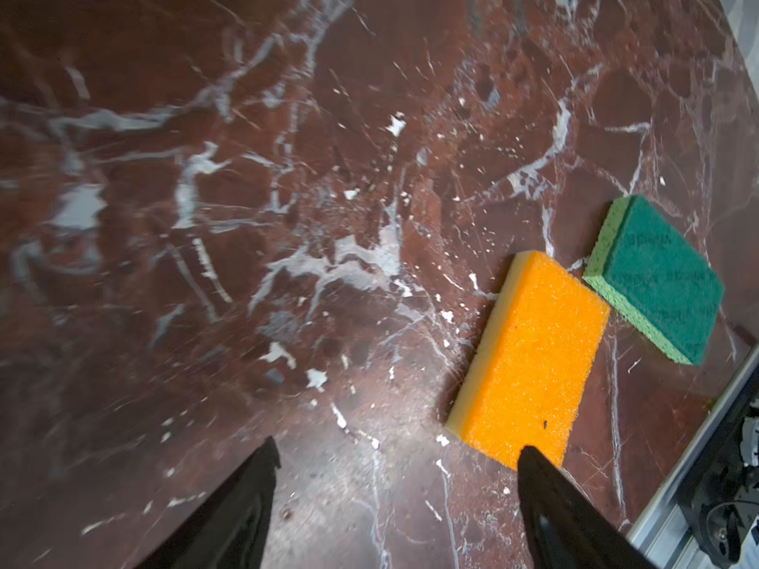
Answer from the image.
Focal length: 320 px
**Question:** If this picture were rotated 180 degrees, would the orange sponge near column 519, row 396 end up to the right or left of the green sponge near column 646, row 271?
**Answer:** Right

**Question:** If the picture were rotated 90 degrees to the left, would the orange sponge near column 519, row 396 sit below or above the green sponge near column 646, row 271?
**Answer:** Below

